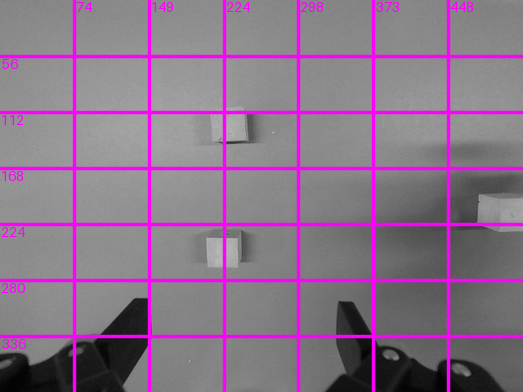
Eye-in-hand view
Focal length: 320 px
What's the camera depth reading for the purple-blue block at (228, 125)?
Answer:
22.2 inches.
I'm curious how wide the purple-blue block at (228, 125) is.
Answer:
2.6 inches.
